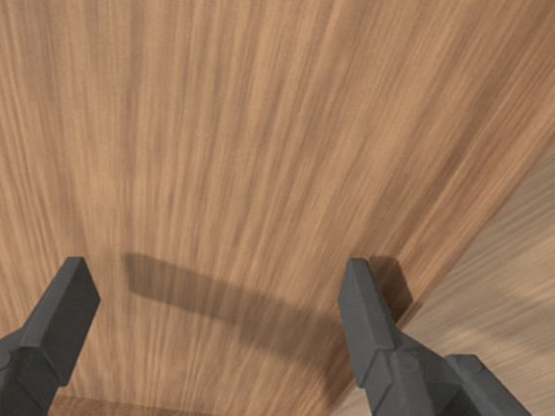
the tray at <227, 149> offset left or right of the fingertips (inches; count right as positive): +0.2
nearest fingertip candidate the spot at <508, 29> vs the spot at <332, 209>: spot at <332, 209>
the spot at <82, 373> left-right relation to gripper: left
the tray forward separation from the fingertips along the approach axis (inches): 0.3
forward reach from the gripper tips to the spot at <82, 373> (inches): 0.3
